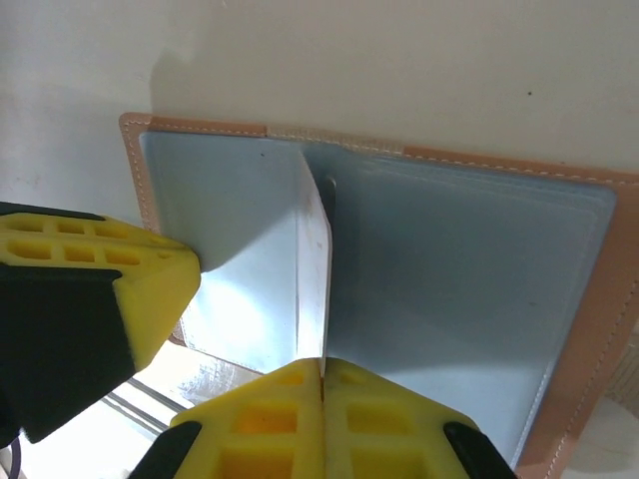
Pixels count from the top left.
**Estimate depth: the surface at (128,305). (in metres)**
about 0.112 m

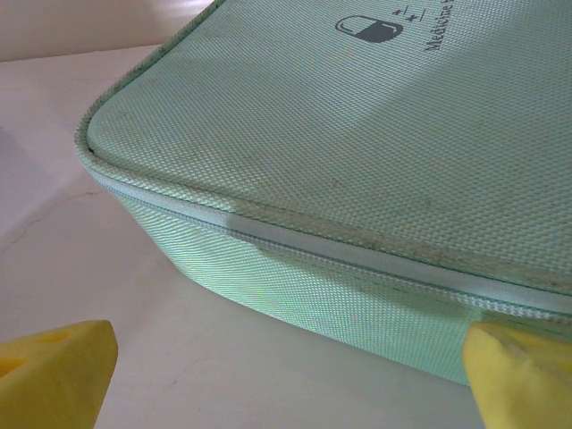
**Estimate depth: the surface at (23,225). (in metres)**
about 0.250 m

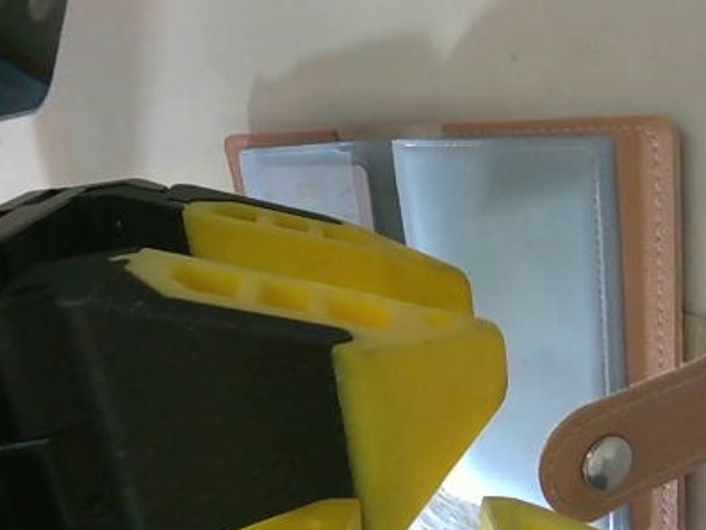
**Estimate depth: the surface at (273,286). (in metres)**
about 0.114 m

